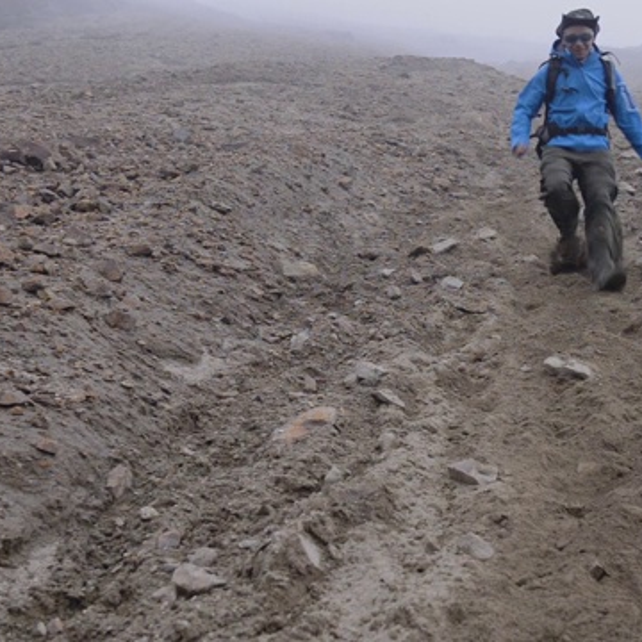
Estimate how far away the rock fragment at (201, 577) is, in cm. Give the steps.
Opposite edges: (174, 568), (224, 584)
Actual span ≈ 17.1 cm
Span in the image = √((224 - 174)² + (584 - 568)²) = 52 px
Focal length ≈ 820 px
Distance from the camera = focal length × actual span / span in the image = 820 × 17.1 / 52 = 269.7 cm
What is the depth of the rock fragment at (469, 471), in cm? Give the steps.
Opposite edges: (446, 472), (498, 472)
Actual span ≈ 20.6 cm
Span in the image = 498 - 446 = 52 px
Distance from the camera = focal length × actual span / span in the image = 820 × 20.6 / 52 = 324.8 cm
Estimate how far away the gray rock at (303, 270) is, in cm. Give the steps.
Opposite edges: (281, 270), (319, 270)
Actual span ≈ 25.7 cm
Span in the image = 319 - 281 = 38 px
Distance from the camera = focal length × actual span / span in the image = 820 × 25.7 / 38 = 554.6 cm
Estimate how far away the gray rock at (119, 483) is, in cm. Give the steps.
Opposite edges: (108, 490), (130, 468)
Actual span ≈ 12.3 cm
Span in the image = √((130 - 108)² + (490 - 468)²) = 31 px
Distance from the camera = focal length × actual span / span in the image = 820 × 12.3 / 31 = 325.4 cm
